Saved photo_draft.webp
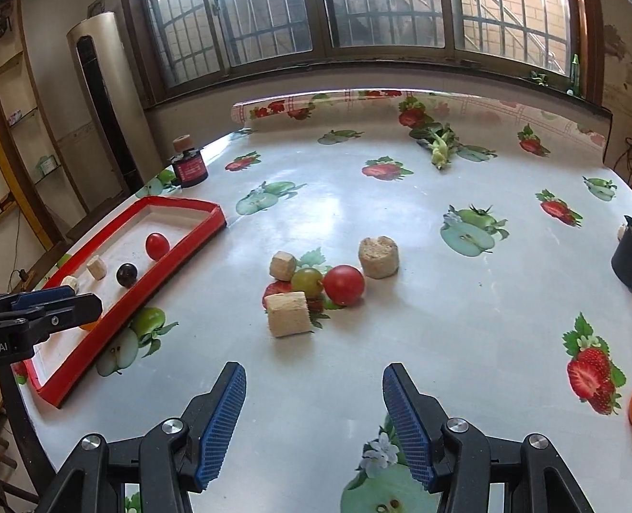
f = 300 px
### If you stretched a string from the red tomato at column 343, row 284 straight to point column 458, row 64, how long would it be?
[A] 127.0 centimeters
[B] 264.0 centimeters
A

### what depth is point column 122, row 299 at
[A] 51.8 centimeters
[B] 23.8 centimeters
B

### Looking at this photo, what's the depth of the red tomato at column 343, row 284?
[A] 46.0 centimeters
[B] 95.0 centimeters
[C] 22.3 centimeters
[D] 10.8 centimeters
C

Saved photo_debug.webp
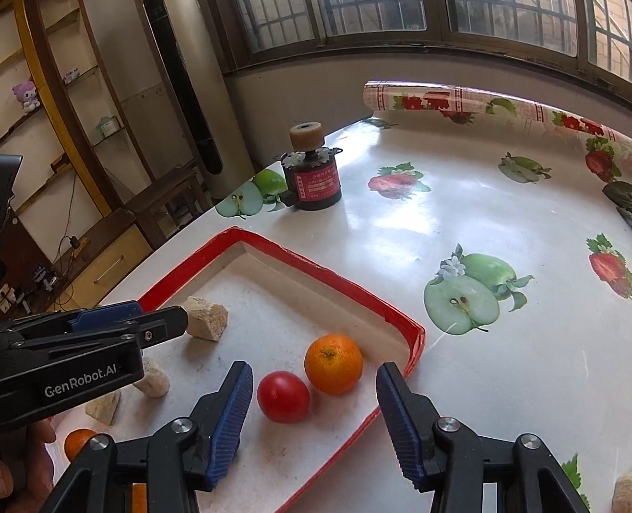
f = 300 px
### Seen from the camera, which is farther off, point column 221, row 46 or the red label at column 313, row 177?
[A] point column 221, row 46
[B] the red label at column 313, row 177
A

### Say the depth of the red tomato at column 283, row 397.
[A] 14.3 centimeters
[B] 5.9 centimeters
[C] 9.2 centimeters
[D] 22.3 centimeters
A

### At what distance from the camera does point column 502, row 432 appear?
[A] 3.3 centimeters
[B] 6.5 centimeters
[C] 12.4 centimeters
C

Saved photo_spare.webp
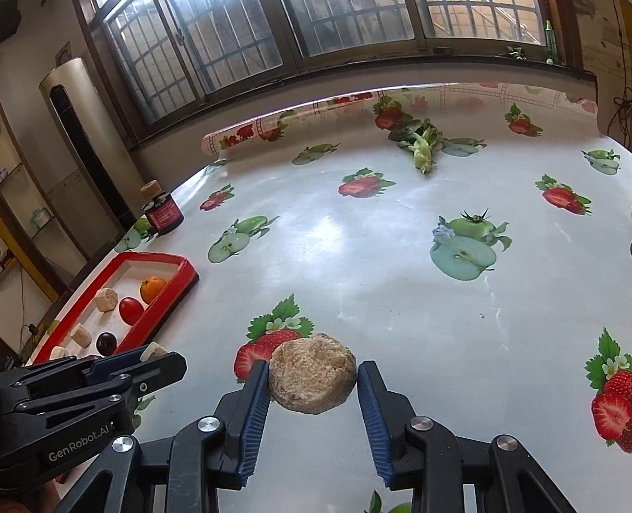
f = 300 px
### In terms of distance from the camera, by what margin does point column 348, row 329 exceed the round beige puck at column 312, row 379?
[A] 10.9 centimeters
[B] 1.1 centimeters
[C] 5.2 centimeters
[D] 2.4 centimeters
A

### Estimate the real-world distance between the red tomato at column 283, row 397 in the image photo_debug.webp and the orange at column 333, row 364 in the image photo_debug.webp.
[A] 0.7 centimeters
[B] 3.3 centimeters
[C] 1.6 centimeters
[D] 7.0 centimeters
B

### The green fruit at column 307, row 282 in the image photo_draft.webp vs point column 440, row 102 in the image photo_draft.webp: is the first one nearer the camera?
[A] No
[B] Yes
B

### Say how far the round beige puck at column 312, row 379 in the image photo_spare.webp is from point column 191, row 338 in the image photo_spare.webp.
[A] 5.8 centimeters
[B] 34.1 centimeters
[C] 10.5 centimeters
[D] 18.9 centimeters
D

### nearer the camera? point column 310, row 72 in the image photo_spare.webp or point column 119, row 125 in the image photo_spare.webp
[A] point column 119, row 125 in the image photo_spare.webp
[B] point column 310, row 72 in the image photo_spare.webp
B

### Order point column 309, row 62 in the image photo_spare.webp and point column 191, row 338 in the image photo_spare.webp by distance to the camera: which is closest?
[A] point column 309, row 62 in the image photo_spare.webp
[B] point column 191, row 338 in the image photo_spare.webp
B

